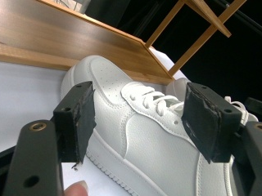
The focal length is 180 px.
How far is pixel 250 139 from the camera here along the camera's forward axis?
0.065 m

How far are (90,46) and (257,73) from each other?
1.142 m

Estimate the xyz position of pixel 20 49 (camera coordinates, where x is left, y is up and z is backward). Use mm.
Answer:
(142, 62, -224)

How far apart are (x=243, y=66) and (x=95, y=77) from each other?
1233 mm

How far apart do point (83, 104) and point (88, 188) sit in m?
0.111

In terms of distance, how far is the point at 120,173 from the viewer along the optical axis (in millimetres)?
178

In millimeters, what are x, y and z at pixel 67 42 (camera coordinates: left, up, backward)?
(114, 101, -316)

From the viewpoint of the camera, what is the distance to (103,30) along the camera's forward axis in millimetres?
469

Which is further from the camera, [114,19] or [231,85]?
[114,19]

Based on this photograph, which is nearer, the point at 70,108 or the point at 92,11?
the point at 70,108

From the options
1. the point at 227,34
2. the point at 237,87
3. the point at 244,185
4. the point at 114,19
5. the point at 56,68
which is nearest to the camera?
the point at 244,185

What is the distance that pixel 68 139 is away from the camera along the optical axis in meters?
0.078

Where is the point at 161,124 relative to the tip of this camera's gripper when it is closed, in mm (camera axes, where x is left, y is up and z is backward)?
(-27, -31, -66)

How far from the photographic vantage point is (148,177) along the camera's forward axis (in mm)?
170

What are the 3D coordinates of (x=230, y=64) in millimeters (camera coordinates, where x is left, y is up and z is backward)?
(-668, 223, -1197)

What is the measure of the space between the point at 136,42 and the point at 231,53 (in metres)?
0.898

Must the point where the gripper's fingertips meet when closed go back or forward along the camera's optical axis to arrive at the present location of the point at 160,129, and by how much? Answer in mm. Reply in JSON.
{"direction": "forward", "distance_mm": 67}

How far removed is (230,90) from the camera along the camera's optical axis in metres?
1.200

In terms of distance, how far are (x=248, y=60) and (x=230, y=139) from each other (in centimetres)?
129.3

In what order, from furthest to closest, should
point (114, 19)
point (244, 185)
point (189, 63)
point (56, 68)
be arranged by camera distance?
point (114, 19), point (189, 63), point (56, 68), point (244, 185)

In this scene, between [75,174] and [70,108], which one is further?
[75,174]

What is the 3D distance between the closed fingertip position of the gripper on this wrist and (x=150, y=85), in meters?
0.313

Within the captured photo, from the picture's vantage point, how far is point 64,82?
0.225 metres

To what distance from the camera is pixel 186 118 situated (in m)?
0.108

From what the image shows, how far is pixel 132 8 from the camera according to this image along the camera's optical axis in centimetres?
182.9

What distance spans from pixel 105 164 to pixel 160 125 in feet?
0.228

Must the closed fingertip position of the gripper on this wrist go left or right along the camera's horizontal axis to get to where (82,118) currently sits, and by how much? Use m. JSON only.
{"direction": "left", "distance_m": 0.027}
